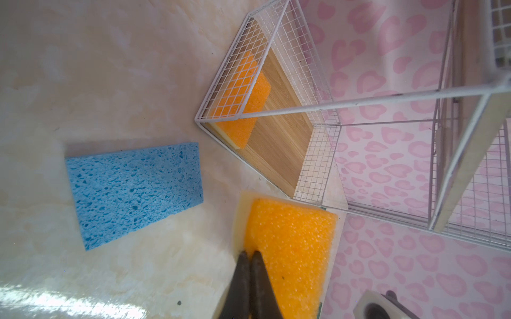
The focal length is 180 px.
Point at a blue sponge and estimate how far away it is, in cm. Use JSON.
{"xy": [132, 191], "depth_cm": 17.7}
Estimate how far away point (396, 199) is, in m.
0.74
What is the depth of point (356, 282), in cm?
75.6
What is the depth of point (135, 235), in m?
0.20
